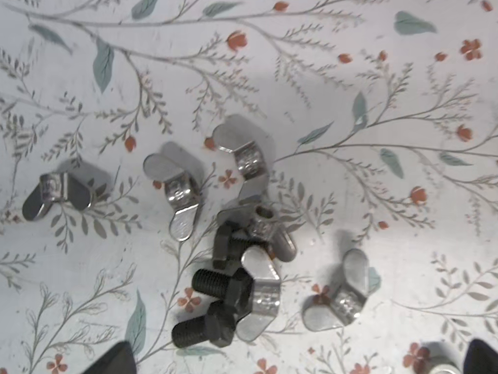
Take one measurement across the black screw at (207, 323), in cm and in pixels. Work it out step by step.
True size ≈ 3.6 cm
Edges: (176, 325), (235, 323)
Size in the image = sqrt((235 - 176)^2 + (325 - 323)^2) = 59 px
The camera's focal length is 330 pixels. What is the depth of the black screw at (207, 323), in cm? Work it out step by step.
Depth = focal length * true size / size in the image = 330 * 3.6 / 59 = 20.1 cm
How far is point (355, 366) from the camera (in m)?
0.202
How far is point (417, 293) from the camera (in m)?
0.210
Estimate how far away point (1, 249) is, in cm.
21.8
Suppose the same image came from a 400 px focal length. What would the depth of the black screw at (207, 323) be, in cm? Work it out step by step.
Depth = focal length * true size / size in the image = 400 * 3.6 / 59 = 24.4 cm
